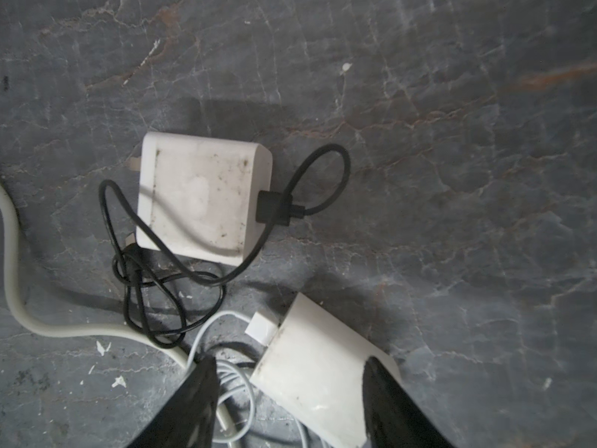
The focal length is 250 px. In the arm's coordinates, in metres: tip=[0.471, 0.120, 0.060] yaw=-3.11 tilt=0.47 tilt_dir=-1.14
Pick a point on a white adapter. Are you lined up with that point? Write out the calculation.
White adapter: pixel (203, 178)
Spot straight below the gripper: (297, 336)
Offset right in the picture: about -0.042 m
Offset up in the picture: about 0.068 m
Picture right, in the arm's axes = (cos(yaw), sin(yaw)) = (cos(-3.11), sin(-3.11)) = (-1.000, -0.032)
Picture up, in the arm's axes = (-sin(yaw), cos(yaw)) = (0.032, -1.000)
Move = offset right * picture right + offset up * picture up = -0.042 * (-1.000, -0.032) + 0.068 * (0.032, -1.000) = (0.044, -0.067) m
Target = tip + move = (0.471, 0.120) + (0.044, -0.067) = (0.515, 0.053) m
Distance to move = sqrt(0.044^2 + (-0.067)^2) = 0.080 m
Lined up (within 0.02 m)? 0.080 >= 0.02, so no
